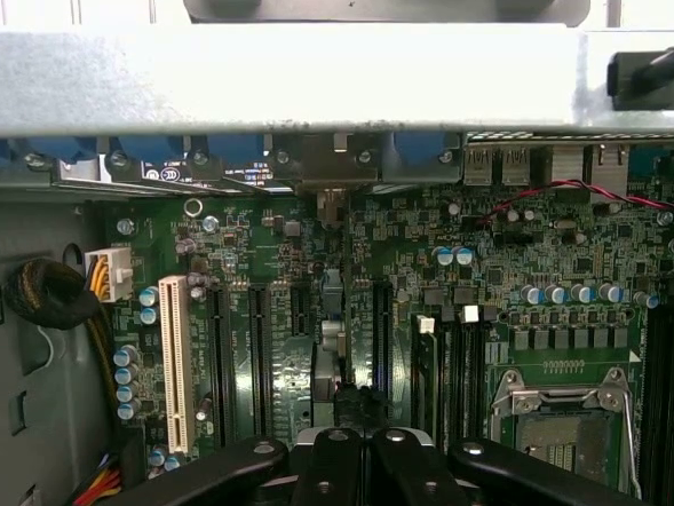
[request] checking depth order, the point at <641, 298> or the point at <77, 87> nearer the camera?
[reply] the point at <77, 87>
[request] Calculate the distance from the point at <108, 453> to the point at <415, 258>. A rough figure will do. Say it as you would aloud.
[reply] seven inches
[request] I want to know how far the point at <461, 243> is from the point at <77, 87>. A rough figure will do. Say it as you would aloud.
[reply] seven inches
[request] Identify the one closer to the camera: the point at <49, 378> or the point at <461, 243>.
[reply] the point at <49, 378>
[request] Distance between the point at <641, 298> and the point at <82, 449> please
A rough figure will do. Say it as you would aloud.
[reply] eleven inches
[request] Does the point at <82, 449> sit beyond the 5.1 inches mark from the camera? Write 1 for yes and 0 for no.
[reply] 1
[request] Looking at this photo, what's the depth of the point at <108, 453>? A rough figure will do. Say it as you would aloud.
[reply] eight inches
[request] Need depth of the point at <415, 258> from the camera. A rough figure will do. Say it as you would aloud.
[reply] nine inches
